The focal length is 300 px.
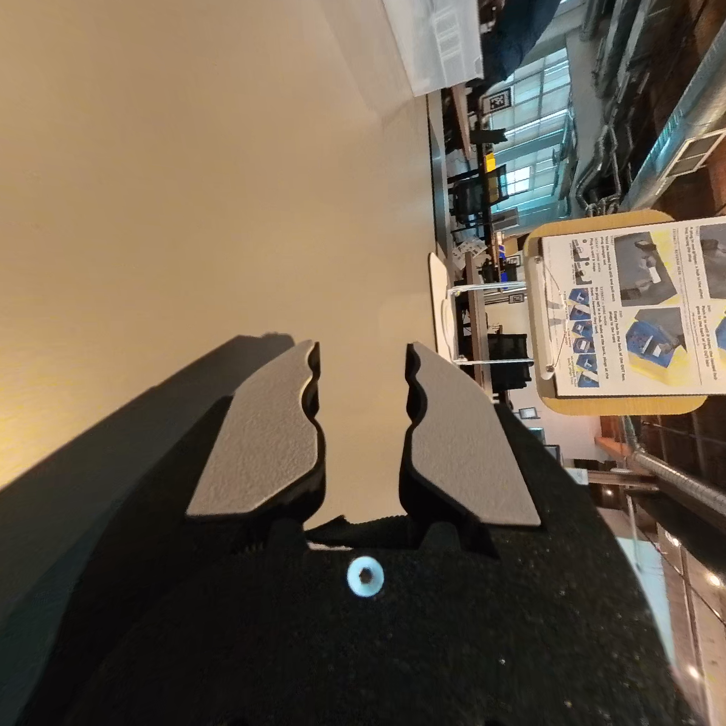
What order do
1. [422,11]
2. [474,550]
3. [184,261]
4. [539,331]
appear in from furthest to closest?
[539,331]
[422,11]
[184,261]
[474,550]

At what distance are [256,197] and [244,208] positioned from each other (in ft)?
0.041

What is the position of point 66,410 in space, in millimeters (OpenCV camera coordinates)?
(-81, 13, 83)

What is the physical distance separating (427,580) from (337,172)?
0.860ft

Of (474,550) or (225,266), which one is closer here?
(474,550)

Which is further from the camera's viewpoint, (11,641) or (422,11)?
(422,11)

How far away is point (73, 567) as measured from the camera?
82mm

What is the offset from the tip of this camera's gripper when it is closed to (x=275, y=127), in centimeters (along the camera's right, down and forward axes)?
(-5.0, -12.5, 2.8)

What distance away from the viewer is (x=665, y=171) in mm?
3426

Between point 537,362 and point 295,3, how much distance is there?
52.4 centimetres

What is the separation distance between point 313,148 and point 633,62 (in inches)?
290.53

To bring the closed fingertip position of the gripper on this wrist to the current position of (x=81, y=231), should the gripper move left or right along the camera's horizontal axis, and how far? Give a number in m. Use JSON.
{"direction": "left", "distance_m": 0.083}

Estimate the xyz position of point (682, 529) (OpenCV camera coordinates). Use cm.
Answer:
(388.9, 202.8, 370.9)

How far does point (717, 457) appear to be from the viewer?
3874 millimetres

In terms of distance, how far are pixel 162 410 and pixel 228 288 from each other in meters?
0.058

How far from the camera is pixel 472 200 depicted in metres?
4.072

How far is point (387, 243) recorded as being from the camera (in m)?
0.326

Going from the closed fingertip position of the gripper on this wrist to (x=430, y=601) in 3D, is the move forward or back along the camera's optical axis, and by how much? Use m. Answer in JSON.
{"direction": "back", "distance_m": 0.097}

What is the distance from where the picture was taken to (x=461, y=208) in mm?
4089

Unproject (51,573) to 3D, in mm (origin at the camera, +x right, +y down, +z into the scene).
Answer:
(-80, 54, 78)

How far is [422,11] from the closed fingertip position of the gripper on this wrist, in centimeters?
49.8

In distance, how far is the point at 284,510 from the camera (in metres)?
0.067

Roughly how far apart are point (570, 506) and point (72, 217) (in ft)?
0.489

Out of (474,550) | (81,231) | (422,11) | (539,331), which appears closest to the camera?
(474,550)

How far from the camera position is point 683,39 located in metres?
3.697

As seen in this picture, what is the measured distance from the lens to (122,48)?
0.103 m

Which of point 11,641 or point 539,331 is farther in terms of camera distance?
point 539,331
